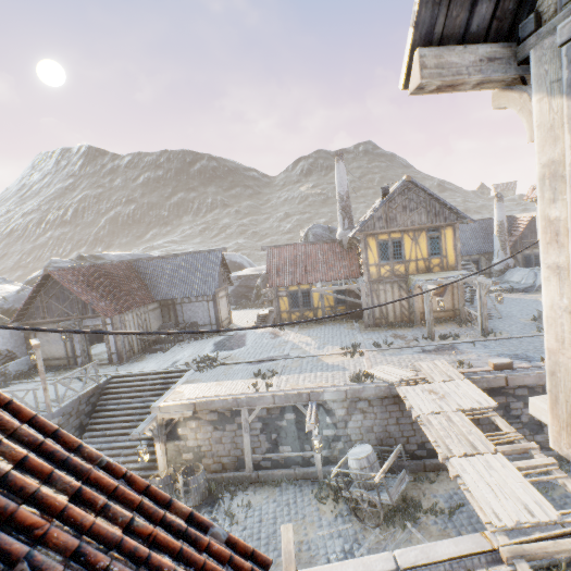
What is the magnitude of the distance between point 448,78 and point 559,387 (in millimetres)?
2478

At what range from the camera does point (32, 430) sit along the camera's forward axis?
2943 millimetres

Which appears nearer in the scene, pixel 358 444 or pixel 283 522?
pixel 283 522

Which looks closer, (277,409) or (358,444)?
(358,444)

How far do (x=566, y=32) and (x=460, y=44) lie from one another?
0.75 metres

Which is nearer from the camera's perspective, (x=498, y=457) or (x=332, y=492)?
(x=498, y=457)

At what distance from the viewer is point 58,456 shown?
2.84 metres

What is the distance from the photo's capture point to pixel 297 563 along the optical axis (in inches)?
403

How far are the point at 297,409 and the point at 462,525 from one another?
651cm

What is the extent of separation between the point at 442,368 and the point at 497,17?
43.2 feet

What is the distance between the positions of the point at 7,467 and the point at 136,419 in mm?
16276

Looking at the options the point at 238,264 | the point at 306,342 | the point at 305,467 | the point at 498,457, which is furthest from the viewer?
the point at 238,264

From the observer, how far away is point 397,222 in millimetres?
20388

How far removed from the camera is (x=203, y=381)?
16648 millimetres

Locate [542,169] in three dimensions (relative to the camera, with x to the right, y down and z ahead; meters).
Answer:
(1.86, -0.84, 2.37)

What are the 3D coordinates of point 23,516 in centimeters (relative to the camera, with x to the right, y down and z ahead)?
(-162, 143, 232)

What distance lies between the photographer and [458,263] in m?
20.5

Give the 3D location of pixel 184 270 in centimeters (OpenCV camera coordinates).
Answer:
(-741, -115, 2637)

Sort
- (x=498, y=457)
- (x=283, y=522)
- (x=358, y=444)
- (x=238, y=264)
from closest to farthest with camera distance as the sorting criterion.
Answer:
(x=498, y=457) → (x=283, y=522) → (x=358, y=444) → (x=238, y=264)

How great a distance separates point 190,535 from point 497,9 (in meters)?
4.72

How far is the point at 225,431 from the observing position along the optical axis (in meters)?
14.4

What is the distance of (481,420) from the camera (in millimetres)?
12904

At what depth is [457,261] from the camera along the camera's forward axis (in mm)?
20427
